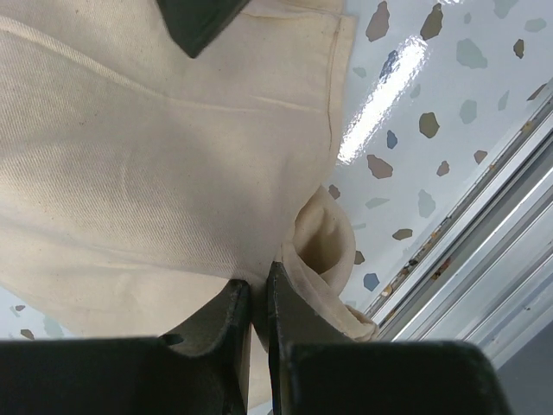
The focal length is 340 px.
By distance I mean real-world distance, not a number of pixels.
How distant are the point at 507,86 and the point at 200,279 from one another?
0.692 feet

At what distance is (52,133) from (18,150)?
1.5 cm

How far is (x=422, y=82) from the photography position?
20.2 centimetres

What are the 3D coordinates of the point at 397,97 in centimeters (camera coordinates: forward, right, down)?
(20.6, 7.1, -6.9)

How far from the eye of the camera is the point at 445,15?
0.190 m

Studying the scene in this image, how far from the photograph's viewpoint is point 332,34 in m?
0.192

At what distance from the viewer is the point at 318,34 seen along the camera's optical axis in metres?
0.191

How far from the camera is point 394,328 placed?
26.4 centimetres

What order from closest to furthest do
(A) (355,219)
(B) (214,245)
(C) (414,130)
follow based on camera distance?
1. (B) (214,245)
2. (C) (414,130)
3. (A) (355,219)

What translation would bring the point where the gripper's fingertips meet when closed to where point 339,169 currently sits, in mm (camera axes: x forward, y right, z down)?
(73, 46, -51)

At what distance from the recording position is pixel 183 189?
0.146 m

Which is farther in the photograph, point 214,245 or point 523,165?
point 523,165

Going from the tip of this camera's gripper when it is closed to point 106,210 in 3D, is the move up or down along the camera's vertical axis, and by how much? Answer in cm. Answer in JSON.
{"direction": "up", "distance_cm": 2.4}

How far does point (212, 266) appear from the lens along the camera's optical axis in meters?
0.137

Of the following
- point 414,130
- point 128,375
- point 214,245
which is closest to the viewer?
point 128,375

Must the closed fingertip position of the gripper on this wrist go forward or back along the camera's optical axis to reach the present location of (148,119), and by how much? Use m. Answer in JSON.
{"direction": "forward", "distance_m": 0.025}

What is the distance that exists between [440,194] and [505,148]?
0.161 ft

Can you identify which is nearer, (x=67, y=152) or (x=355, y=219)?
(x=67, y=152)

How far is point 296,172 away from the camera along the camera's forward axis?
0.621ft

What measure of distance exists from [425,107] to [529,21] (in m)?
0.070

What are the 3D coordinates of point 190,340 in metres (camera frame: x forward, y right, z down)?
(0.071, -0.019, 0.027)

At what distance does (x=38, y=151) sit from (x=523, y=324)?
335 mm

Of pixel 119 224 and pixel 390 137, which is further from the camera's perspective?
pixel 390 137

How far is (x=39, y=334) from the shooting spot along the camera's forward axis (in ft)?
0.892

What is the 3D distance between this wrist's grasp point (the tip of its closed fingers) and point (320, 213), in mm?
66

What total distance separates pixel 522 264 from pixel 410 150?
0.403ft

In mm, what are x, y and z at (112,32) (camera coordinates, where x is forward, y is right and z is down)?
(175, -89, -93)
